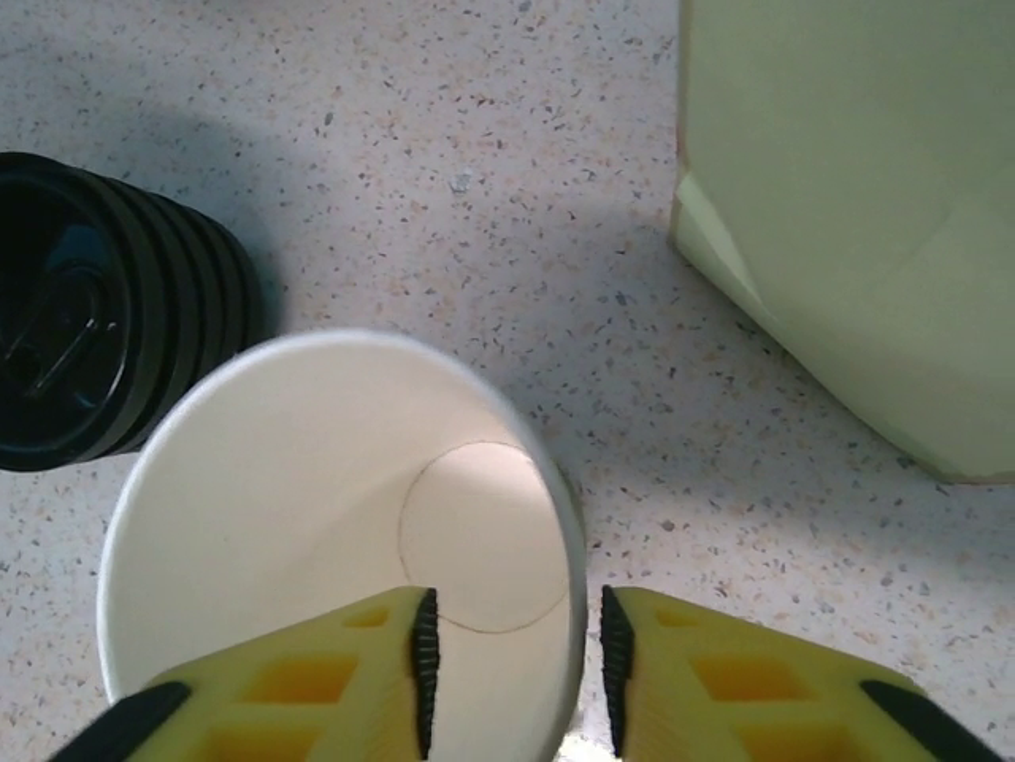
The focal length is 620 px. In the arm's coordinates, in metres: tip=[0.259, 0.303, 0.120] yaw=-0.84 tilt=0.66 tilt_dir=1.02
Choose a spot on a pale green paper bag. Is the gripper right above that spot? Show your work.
Pale green paper bag: pixel (857, 207)
Where the gripper would land: (593, 552)
Gap right in the image ~ 0.053 m
Gap up in the image ~ 0.060 m
Image right, in the arm's axes = (cos(yaw), sin(yaw)) = (cos(-0.84), sin(-0.84)) = (0.667, -0.745)
Image up, in the arm's axes = (-sin(yaw), cos(yaw)) = (0.745, 0.667)
Move = gap right * image right + gap up * image up = 0.053 * (0.667, -0.745) + 0.060 * (0.745, 0.667) = (0.080, 0.001) m
New position = tip + move = (0.259, 0.303) + (0.080, 0.001) = (0.339, 0.304) m
Length of the move = sqrt(0.080**2 + 0.001**2) = 0.080 m
Lined up (within 0.02 m)? 0.080 >= 0.02, so no
